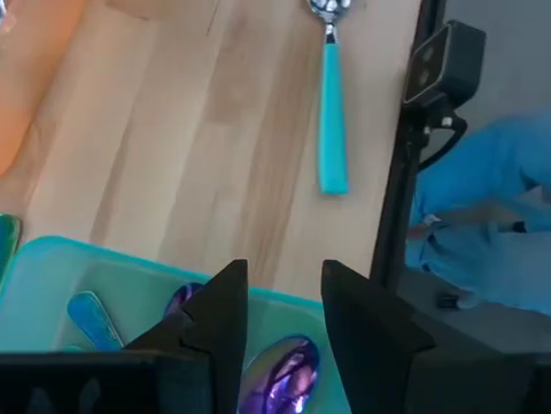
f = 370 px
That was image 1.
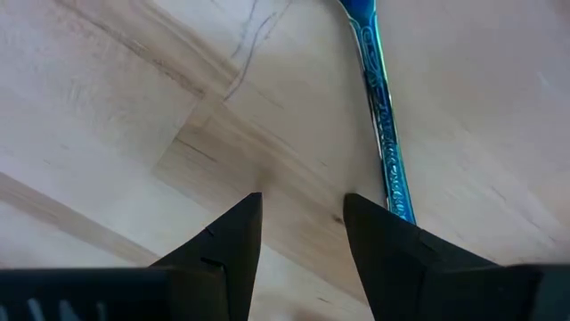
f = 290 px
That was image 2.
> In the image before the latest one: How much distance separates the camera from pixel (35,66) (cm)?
22.5cm
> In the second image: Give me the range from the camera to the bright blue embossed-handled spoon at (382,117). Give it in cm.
8.1cm
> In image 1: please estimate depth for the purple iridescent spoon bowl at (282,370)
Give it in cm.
23.3cm
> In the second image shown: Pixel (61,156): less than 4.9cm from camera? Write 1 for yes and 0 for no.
0
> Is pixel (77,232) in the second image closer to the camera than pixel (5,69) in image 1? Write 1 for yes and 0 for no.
1
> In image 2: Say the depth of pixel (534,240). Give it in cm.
10.8cm
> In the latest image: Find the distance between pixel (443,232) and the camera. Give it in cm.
11.0cm
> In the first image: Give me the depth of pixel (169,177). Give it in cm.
25.0cm
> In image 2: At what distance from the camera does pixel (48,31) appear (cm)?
7.8cm
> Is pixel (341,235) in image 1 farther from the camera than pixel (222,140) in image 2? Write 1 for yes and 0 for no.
1
